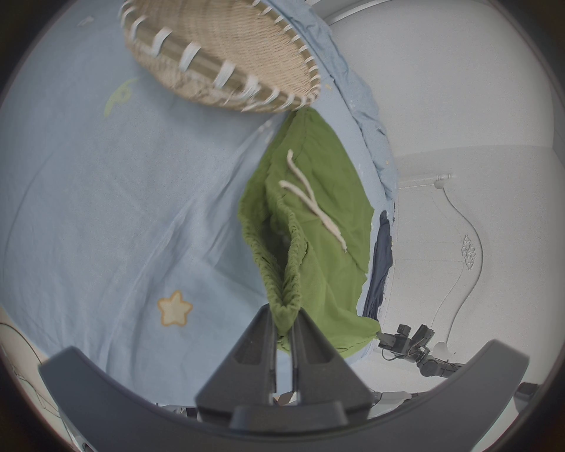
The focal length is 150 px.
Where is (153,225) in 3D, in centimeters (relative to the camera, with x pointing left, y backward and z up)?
(11.4, -11.0, 0.1)

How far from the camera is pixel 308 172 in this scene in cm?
22.8

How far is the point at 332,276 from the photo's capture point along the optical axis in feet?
0.970

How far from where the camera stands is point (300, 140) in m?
0.222

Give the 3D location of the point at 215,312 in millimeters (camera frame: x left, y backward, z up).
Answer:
(74, -148, -96)

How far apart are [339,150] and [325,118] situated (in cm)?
10.1

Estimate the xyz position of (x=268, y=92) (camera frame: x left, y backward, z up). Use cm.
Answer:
(1.2, -10.1, 11.1)

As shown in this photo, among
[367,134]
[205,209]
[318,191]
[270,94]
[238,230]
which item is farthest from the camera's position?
[367,134]

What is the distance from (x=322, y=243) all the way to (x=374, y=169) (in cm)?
65.7

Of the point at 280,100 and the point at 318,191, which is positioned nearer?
the point at 280,100

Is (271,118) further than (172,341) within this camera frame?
Yes

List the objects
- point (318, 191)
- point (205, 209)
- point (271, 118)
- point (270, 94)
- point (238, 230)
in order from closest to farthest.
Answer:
point (270, 94)
point (205, 209)
point (238, 230)
point (271, 118)
point (318, 191)

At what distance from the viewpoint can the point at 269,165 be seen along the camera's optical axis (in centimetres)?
18.5

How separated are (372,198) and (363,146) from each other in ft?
0.744

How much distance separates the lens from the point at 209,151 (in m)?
0.145

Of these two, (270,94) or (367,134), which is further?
(367,134)

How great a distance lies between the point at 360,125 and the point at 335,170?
467mm

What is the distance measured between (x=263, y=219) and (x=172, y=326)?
0.480 ft

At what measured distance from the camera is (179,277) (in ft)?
0.410

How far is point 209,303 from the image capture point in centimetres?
14.4

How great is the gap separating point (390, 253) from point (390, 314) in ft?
1.305

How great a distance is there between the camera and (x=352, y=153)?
0.445 meters

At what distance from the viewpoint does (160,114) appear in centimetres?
10.4
